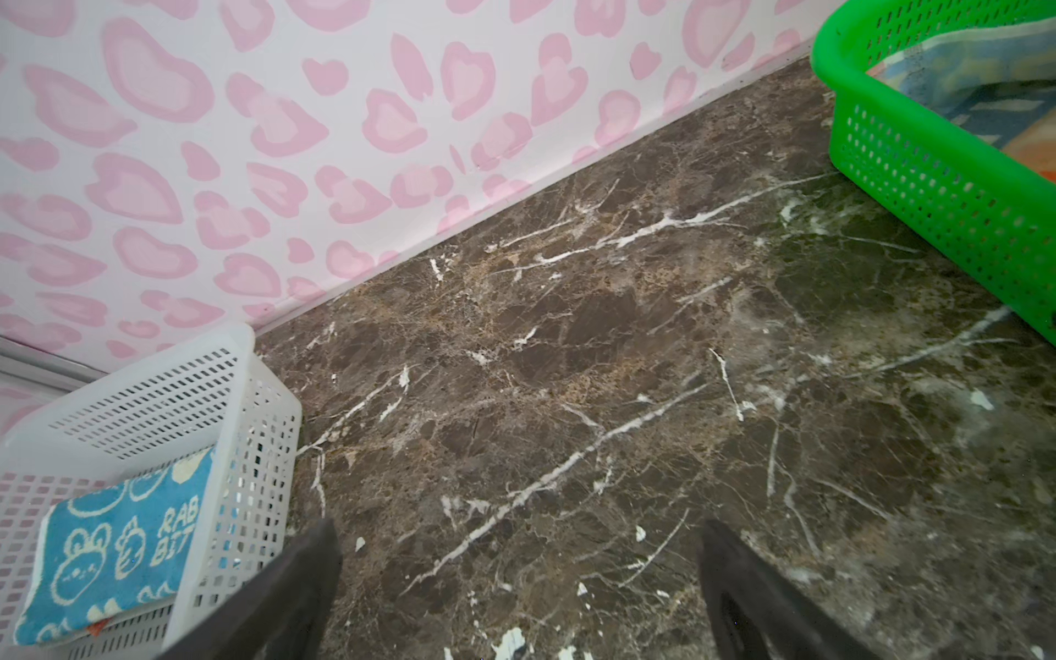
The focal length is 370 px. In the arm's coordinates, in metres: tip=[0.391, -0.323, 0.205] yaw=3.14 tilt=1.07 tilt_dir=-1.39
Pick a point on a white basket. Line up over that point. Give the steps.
White basket: at (171, 372)
Going straight down, the gripper lands at: (601, 569)
Error right in the picture ≈ -0.392 m
Error up in the picture ≈ 0.162 m
Picture right, in the arm's axes = (cos(yaw), sin(yaw)) = (cos(3.14), sin(3.14)) = (-1.000, 0.002)
Picture up, in the arm's axes = (-sin(yaw), cos(yaw)) = (-0.002, -1.000)
Move = error right × picture right + error up × picture up = -0.392 × (-1.000, 0.002) + 0.162 × (-0.002, -1.000) = (0.392, -0.163) m
Goal = tip + move = (0.391, -0.323) + (0.392, -0.163) = (0.783, -0.486) m
Length of the move = √(0.392² + (-0.163)²) = 0.425 m
Lined up to begin with (within 0.02 m)? 0.425 ≥ 0.02, so no
